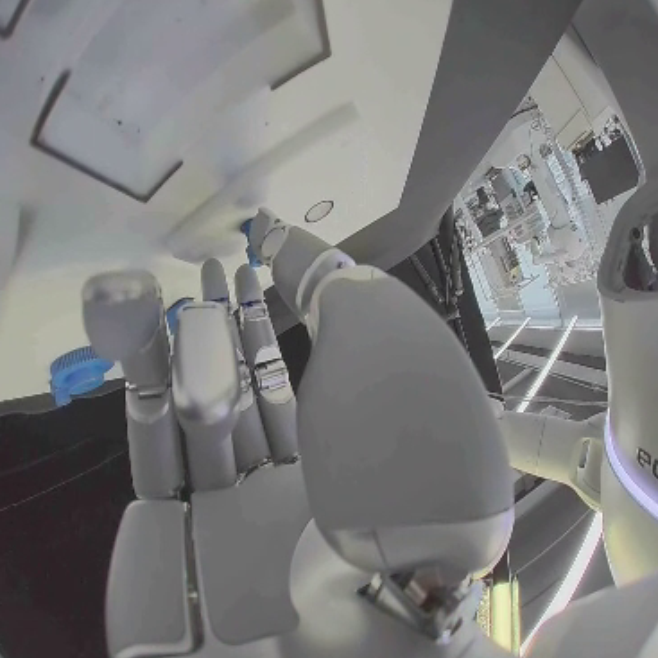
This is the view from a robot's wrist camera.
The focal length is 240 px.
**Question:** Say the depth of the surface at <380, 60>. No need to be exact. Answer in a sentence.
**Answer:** Looking through the camera, the surface at <380, 60> is about 73 millimeters away.

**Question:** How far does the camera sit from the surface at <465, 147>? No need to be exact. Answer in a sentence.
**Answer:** The depth of the surface at <465, 147> is 186 millimeters.

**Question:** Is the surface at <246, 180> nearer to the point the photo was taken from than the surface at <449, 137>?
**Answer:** Yes

